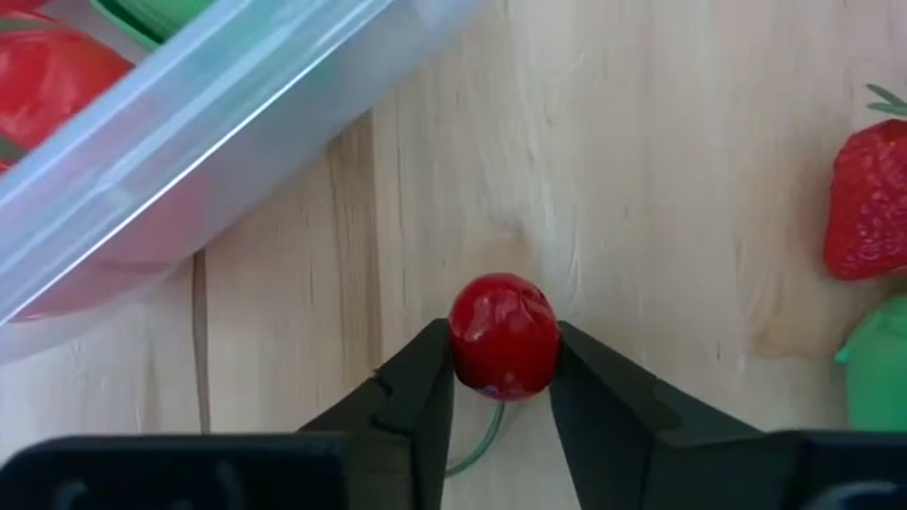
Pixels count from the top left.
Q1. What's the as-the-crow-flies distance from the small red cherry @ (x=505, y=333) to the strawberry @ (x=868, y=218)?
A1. I'd say 3.3 in.

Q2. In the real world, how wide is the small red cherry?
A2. It measures about 0.8 in.

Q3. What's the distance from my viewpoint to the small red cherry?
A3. Maybe 3.5 in.

